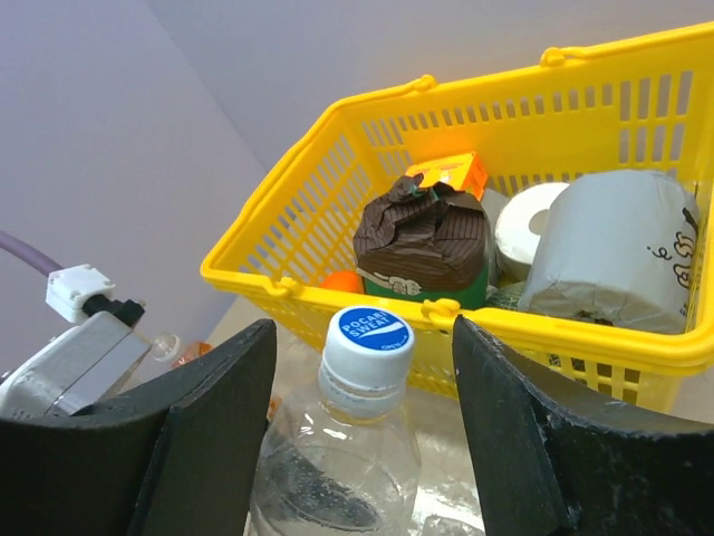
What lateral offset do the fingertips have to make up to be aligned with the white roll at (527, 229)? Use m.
0.174 m to the right
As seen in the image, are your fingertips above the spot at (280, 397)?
yes
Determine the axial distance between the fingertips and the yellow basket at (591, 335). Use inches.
1.6 in
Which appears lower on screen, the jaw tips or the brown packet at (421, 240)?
the jaw tips
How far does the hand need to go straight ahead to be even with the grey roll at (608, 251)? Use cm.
12.2 cm
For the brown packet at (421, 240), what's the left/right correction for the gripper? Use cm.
4.3 cm to the right
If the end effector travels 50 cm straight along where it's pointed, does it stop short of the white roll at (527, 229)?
no
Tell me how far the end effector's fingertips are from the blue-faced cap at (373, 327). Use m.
0.005 m
